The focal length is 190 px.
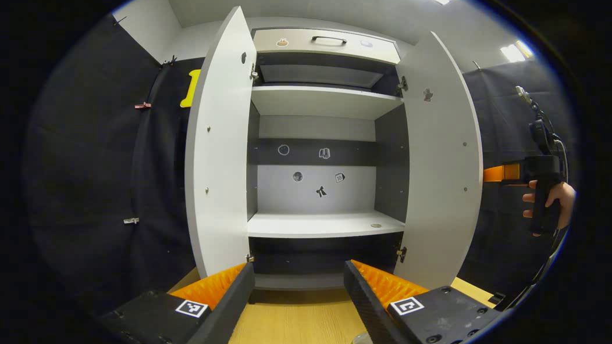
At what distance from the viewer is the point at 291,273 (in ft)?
1.706

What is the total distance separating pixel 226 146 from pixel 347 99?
0.425 m

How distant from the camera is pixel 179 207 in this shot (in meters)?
0.822

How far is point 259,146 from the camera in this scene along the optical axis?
70.6cm

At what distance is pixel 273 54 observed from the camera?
0.483 metres

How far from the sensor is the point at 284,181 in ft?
2.341

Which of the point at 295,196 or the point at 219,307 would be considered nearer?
the point at 219,307

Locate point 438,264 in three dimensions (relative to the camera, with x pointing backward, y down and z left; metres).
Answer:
(-0.301, 0.240, -0.318)

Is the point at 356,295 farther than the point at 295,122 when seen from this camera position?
No

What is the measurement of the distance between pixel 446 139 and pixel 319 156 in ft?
1.578

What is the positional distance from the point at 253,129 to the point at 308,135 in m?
0.225

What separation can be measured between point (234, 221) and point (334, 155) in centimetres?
50.4

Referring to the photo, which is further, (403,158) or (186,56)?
(186,56)

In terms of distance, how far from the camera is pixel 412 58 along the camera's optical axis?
1.269 feet

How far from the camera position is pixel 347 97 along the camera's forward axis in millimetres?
541

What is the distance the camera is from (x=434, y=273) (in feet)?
0.992

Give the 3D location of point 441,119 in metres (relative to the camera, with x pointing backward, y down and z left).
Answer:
(-0.338, -0.142, -0.322)
